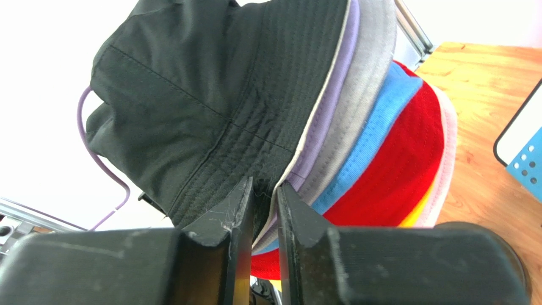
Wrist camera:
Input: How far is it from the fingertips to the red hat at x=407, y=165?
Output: 80 millimeters
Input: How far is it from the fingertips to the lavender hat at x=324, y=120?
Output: 46 millimeters
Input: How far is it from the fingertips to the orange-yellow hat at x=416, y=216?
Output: 95 millimeters
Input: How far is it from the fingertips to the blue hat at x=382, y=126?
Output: 66 millimeters
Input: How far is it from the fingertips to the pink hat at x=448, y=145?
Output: 109 millimeters
